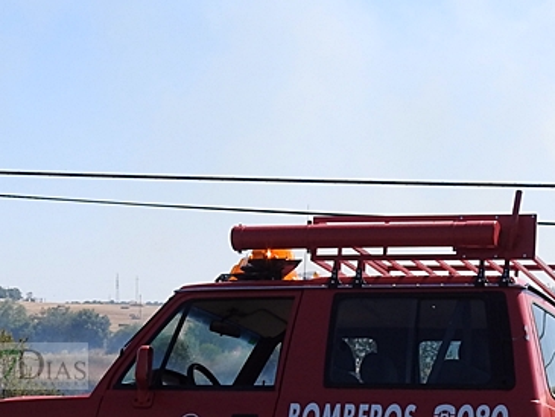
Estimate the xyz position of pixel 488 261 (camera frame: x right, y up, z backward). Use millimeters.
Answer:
(1265, -316, -8438)

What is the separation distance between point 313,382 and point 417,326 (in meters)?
0.66

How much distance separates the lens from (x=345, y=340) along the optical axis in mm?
7982

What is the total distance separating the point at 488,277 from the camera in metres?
7.77

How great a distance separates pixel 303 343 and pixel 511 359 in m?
1.25

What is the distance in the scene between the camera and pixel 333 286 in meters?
8.14

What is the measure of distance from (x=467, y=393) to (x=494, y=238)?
0.87 meters

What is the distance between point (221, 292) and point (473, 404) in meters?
1.73

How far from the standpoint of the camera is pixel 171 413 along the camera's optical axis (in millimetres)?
8197

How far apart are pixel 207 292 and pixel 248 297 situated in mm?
254

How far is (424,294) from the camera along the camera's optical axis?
25.7 ft

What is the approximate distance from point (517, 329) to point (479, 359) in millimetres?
265

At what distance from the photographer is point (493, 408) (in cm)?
738

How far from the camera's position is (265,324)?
830 cm

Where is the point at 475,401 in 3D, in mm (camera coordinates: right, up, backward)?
(1043, -1019, -7445)

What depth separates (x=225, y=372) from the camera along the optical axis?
8.30 metres

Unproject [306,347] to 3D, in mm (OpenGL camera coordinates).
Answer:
(166, -785, -8029)

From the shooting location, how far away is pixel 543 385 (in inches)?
291
